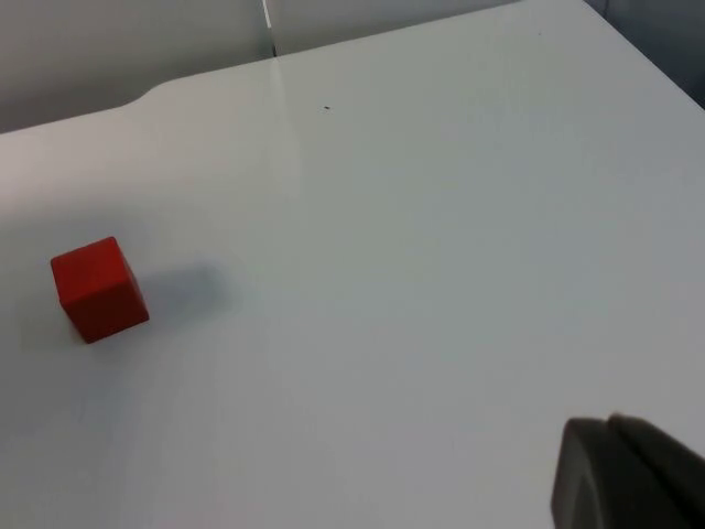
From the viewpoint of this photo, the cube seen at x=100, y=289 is 480 mm away.
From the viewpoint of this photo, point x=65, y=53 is 722 mm away.
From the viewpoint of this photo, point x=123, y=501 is 425 mm away.
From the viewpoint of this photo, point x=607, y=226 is 544 mm away.
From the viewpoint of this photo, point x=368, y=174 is 612 mm away.
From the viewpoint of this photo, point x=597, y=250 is 528 mm away.
